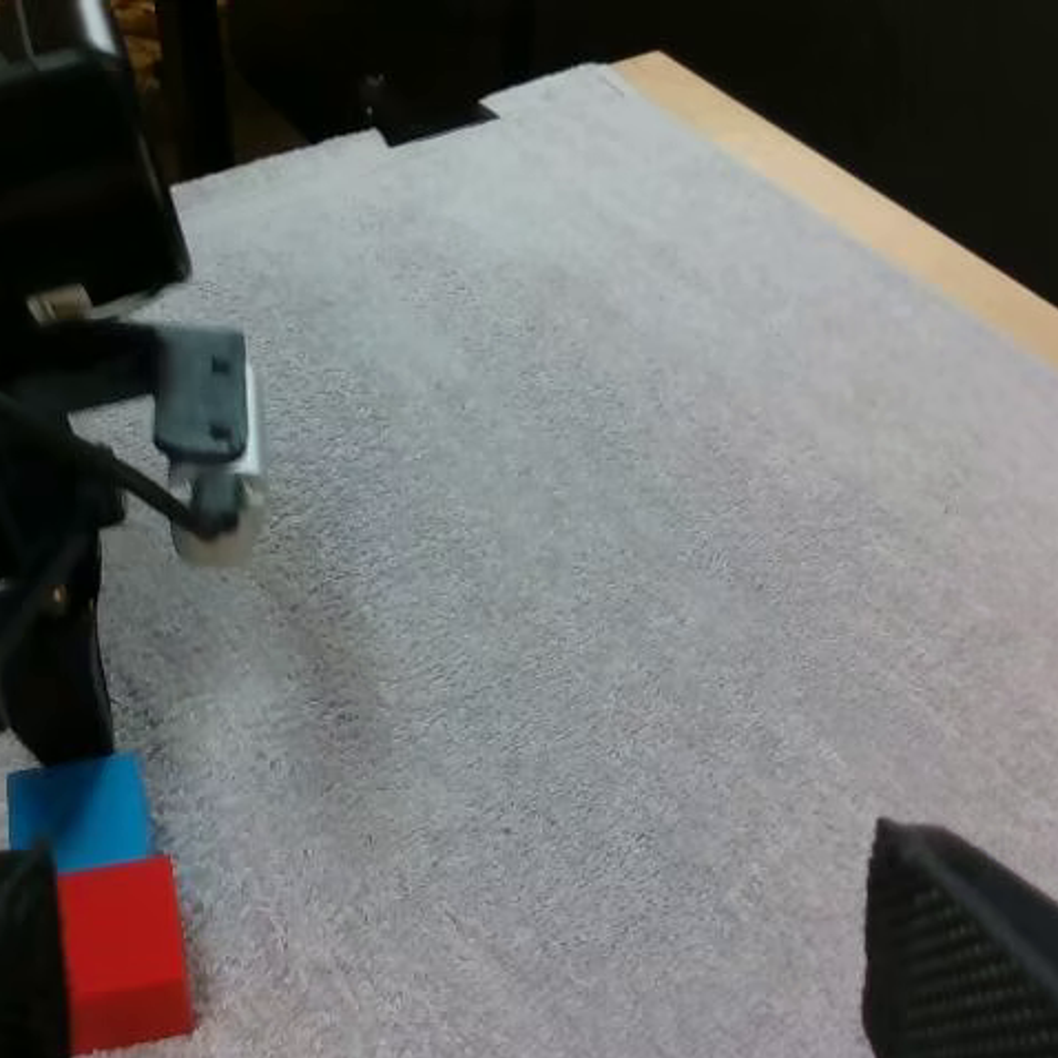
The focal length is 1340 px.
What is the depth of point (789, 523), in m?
0.560
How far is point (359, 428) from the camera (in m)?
0.600
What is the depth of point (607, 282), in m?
0.680
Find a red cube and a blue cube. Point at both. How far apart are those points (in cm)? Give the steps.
Red cube: pixel (122, 935), depth: about 38.3 cm
Blue cube: pixel (83, 806), depth: about 41.3 cm
Offset in the image plane: about 3.6 cm
Depth offset = 41.3 - 38.3 = 3.0 cm
Total distance = sqrt(offset in the image plane^2 + depth offset^2) = sqrt(3.6^2 + 3.0^2) = 4.7 cm
